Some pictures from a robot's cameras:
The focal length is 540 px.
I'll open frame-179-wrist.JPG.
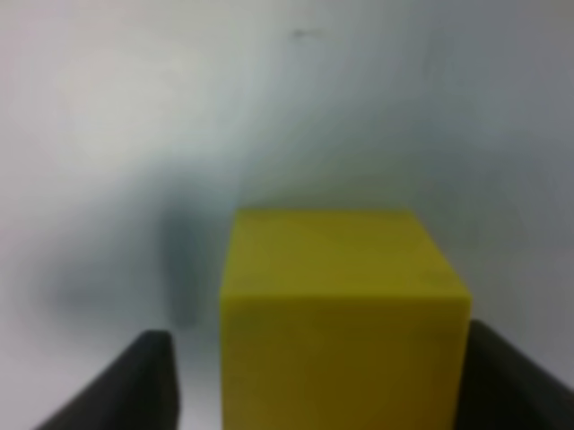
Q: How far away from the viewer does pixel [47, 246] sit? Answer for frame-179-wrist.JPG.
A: 13.9 centimetres
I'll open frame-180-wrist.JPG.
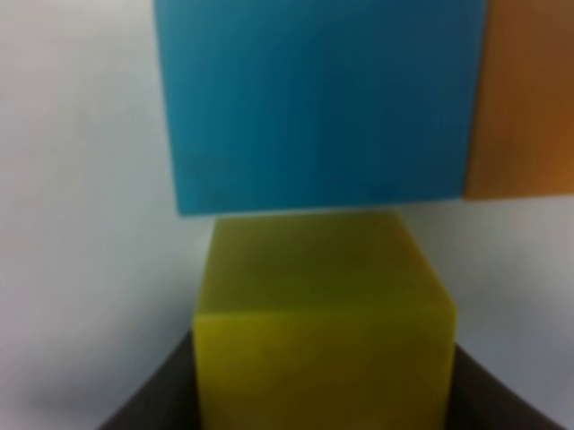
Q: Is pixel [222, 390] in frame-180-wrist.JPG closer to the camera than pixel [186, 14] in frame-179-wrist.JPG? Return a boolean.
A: true
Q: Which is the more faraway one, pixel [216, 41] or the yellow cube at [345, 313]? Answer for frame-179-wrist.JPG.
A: pixel [216, 41]
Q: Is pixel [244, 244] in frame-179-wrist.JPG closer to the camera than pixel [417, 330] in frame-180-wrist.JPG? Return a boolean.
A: false
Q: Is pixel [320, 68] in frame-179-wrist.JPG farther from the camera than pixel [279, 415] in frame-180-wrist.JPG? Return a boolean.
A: true
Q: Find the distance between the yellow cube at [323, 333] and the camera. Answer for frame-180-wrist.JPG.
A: 9.8 centimetres
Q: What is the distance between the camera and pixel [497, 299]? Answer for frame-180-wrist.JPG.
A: 14.4 centimetres
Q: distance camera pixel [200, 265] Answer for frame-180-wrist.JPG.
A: 13.0 centimetres
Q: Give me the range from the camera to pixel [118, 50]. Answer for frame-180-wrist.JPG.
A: 11.2 centimetres
